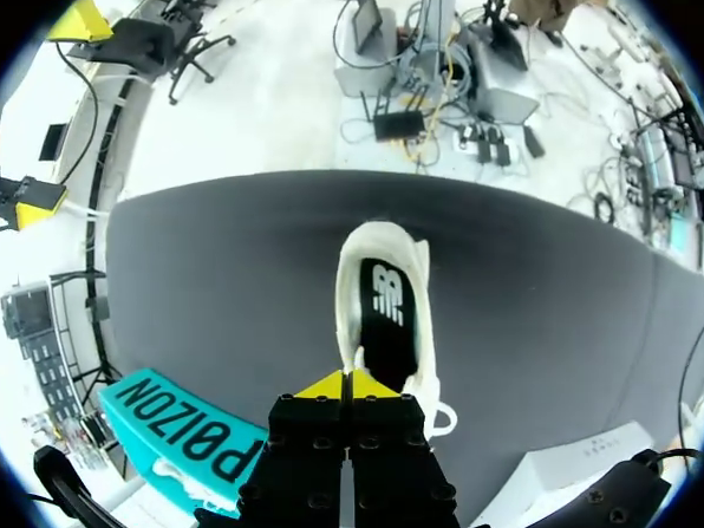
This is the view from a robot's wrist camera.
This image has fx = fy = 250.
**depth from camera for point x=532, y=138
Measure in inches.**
about 32.7 inches

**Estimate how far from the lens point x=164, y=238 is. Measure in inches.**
about 13.8 inches

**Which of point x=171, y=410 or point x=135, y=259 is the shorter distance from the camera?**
point x=171, y=410

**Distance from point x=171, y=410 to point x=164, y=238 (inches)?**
about 12.2 inches

